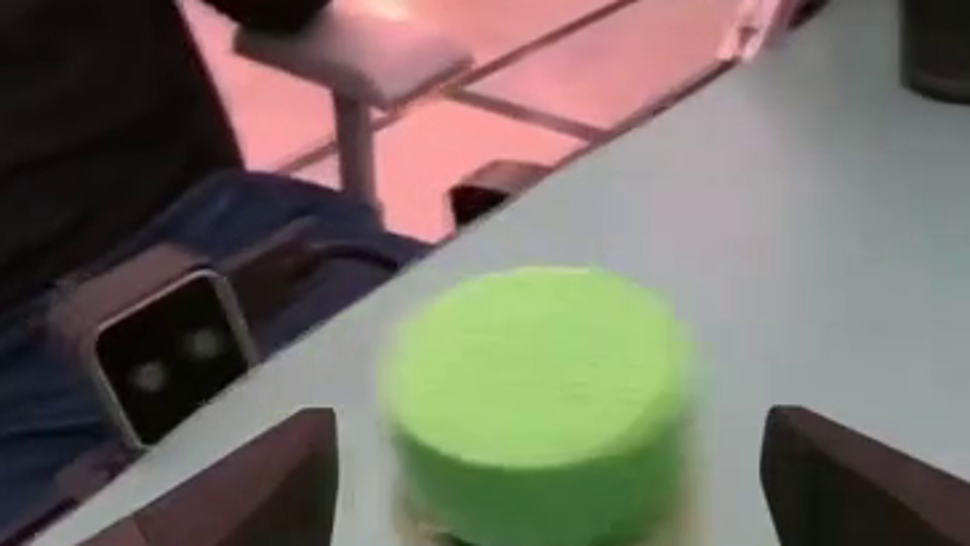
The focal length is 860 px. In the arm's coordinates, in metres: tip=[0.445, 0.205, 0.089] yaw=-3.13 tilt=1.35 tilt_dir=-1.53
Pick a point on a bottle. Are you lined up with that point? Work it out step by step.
Bottle: pixel (539, 504)
Spot straight below the gripper: (547, 437)
Offset right in the image ≈ -0.002 m
Offset up in the image ≈ -0.007 m
Image right, in the arm's axes = (cos(yaw), sin(yaw)) = (cos(-3.13), sin(-3.13)) = (-1.000, -0.012)
Image up, in the arm's axes = (-sin(yaw), cos(yaw)) = (0.012, -1.000)
Move = offset right × image right + offset up × image up = -0.002 × (-1.000, -0.012) + (-0.007) × (0.012, -1.000) = (0.002, 0.007) m
New position = tip + move = (0.445, 0.205) + (0.002, 0.007) = (0.447, 0.212) m
Length of the move = √(0.002² + 0.007²) = 0.007 m
Lined up (within 0.02 m)? 0.007 < 0.02, so yes
